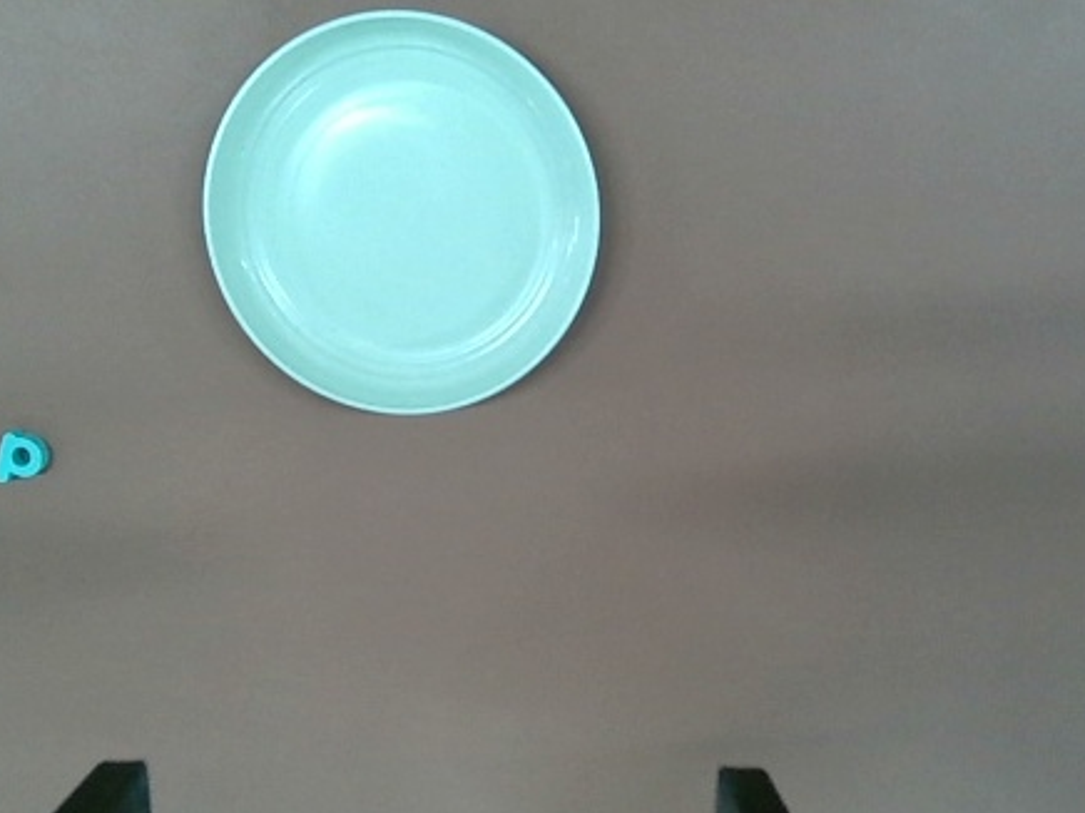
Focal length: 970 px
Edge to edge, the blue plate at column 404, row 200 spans 19.7 cm.
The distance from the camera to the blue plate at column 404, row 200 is 49.9 cm.
